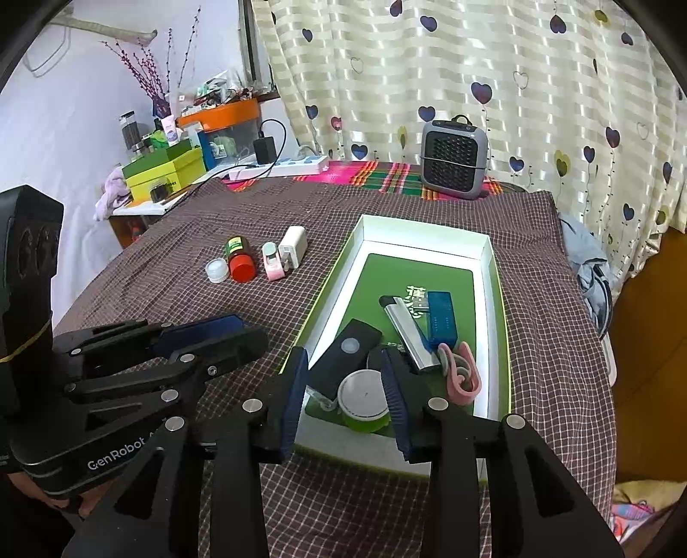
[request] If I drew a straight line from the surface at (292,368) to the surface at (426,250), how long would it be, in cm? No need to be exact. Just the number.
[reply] 24
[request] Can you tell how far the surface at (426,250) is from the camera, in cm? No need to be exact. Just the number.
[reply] 29
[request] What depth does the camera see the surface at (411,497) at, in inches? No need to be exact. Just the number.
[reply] 5
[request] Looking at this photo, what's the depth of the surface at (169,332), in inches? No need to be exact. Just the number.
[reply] 5
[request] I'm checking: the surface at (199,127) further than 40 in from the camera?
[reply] No.
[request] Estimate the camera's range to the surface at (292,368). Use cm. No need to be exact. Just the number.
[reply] 10
